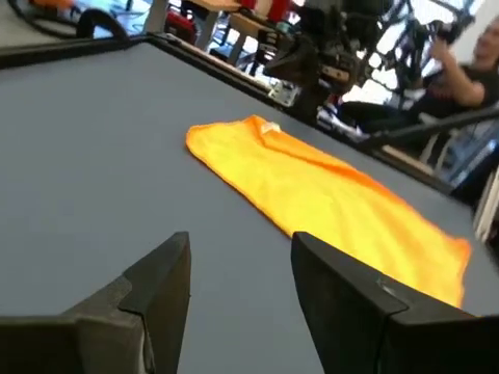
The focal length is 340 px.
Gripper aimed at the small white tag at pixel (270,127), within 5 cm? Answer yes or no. No.
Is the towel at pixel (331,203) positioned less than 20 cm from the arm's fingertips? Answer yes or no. No.
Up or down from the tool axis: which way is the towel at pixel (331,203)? Down.
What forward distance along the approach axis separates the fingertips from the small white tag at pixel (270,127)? Around 43.3 cm.
